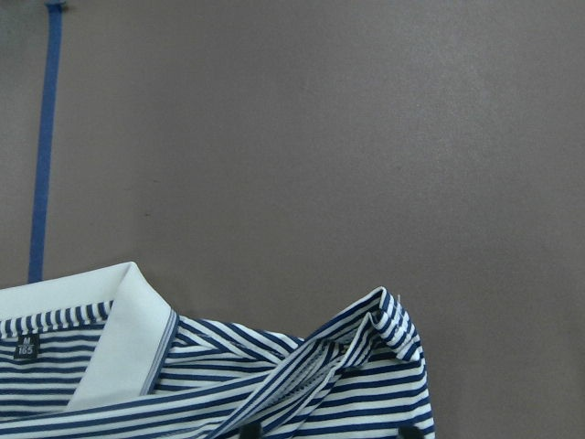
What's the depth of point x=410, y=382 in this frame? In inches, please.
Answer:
Estimated at 8.0 in.
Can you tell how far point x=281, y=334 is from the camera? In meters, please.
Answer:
Its depth is about 0.227 m.
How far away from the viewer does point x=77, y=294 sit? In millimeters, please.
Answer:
I'd estimate 247 mm.
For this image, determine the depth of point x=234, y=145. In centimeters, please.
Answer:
The camera is 25.6 cm from point x=234, y=145.
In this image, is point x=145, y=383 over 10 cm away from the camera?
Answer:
yes
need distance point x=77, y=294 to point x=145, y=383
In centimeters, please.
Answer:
About 6.8 cm, straight-line.
